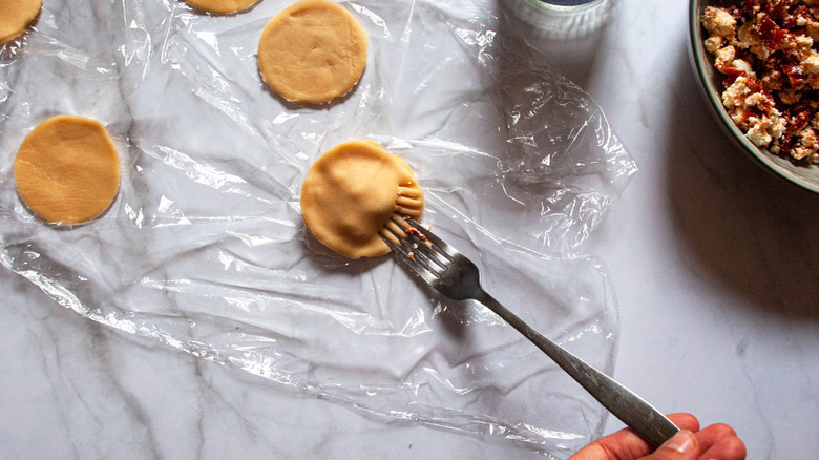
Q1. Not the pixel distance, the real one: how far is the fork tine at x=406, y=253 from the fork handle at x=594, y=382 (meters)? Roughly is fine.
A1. 0.12

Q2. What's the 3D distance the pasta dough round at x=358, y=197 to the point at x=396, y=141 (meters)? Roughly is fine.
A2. 0.04

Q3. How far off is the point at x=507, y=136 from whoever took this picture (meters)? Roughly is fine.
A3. 0.36

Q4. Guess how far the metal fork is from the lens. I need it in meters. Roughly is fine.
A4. 0.34

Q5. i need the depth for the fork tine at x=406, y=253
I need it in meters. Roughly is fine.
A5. 0.34

